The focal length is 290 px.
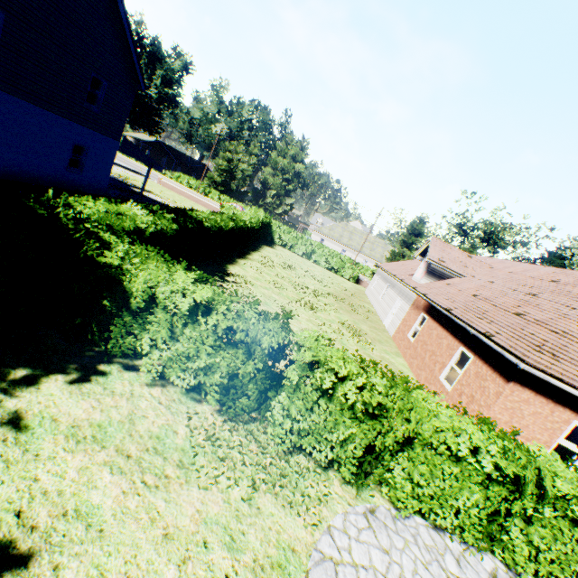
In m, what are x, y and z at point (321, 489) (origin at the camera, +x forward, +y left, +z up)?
(5.39, -0.61, -3.73)

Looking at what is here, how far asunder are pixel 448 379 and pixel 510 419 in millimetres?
7664

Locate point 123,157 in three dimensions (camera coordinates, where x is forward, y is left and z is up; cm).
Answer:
(5112, 2932, 2325)

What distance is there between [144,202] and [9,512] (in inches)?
907

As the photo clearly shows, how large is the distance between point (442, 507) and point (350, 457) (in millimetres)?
2022

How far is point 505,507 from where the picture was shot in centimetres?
551

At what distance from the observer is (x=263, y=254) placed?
25.8 m

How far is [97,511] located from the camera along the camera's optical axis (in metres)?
3.56

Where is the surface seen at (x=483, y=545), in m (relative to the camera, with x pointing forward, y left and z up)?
(5.40, -3.64, -4.80)

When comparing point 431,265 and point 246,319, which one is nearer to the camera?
point 246,319

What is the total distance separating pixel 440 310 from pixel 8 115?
20555 millimetres

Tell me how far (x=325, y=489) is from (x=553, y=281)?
15095 millimetres

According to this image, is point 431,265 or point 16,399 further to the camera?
point 431,265

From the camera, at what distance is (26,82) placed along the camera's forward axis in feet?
39.7

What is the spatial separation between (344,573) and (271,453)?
2021 millimetres

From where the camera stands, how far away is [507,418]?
8633 millimetres

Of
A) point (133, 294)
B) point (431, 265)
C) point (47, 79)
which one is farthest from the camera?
point (431, 265)

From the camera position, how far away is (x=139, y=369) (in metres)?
6.05

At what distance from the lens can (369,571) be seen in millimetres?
4391

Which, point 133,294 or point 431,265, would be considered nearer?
point 133,294

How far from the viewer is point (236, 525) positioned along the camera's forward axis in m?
4.13

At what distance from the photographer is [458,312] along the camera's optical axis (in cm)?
1262

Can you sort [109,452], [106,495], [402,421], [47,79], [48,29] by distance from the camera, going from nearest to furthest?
[106,495] < [109,452] < [402,421] < [48,29] < [47,79]
